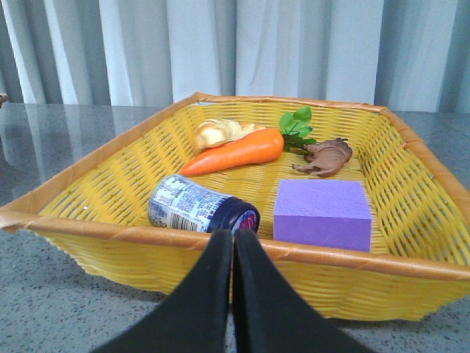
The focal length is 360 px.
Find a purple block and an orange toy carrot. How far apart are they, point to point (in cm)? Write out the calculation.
Purple block: at (322, 212), depth ≈ 22.5 cm
Orange toy carrot: at (261, 146), depth ≈ 44.2 cm
Difference in the image plane ≈ 6.0 cm
Depth difference = 44.2 − 22.5 = 21.7 cm
Total distance = √(difference in the image plane² + depth difference²) = √(6.0² + 21.7²) = 22.5 cm
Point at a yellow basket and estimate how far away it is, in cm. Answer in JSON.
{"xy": [89, 209], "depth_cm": 28.1}
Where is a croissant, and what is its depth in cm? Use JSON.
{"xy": [214, 132], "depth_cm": 43.5}
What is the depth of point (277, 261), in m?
0.188
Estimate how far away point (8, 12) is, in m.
0.708
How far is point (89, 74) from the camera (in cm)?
78.2
